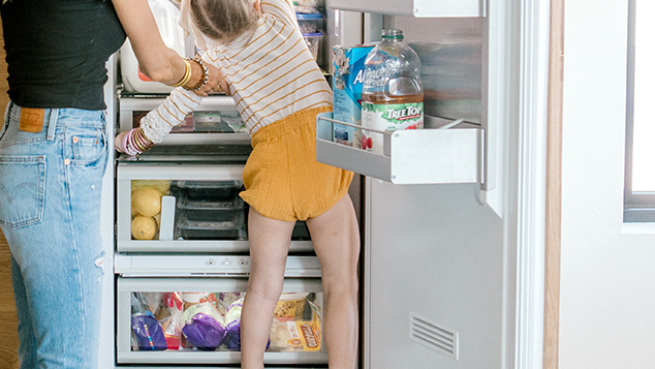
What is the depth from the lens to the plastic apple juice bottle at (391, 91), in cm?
217.8
